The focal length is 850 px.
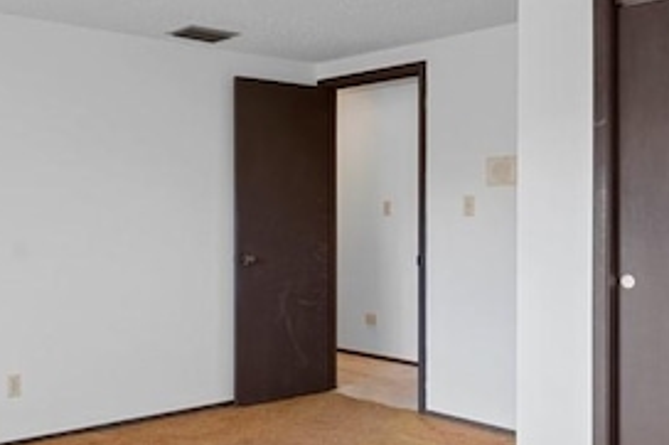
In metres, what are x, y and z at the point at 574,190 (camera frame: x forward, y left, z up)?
(3.61, -0.96, 0.13)

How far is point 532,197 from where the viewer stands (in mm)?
3753

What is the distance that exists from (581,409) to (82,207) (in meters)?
2.70

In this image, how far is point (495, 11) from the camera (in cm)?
448

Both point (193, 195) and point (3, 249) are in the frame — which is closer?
point (3, 249)

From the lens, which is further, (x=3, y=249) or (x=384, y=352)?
(x=384, y=352)

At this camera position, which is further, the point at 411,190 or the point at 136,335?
the point at 411,190

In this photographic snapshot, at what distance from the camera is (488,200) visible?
16.1 ft

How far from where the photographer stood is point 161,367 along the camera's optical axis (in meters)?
4.90

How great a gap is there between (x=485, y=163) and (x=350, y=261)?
277 centimetres

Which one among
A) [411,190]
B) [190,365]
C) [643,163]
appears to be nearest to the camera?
[643,163]

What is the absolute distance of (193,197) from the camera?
16.8ft

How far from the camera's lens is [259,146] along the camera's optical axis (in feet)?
17.7

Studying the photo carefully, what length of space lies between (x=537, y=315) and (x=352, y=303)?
12.6 ft

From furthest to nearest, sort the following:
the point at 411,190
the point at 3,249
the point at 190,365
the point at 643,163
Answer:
the point at 411,190, the point at 190,365, the point at 3,249, the point at 643,163

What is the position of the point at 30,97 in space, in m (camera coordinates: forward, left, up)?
(4.31, 1.61, 0.66)

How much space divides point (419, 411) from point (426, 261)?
91 centimetres

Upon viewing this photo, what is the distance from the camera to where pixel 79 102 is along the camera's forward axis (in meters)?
4.53

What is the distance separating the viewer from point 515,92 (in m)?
4.80

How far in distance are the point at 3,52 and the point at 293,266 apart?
7.58 feet

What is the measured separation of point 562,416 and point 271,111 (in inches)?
107

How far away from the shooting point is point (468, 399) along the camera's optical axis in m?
4.99

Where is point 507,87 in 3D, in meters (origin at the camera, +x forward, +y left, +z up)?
(4.82, -0.92, 0.74)
